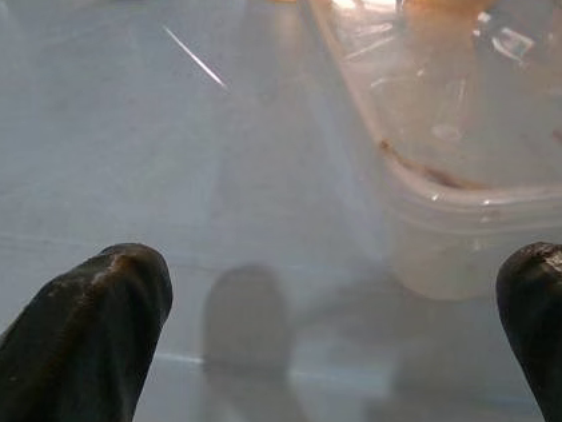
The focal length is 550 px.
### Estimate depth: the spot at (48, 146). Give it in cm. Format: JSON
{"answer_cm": 22.3}

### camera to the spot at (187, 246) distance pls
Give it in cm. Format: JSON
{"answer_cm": 17.9}

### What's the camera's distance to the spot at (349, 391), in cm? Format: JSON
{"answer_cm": 14.3}

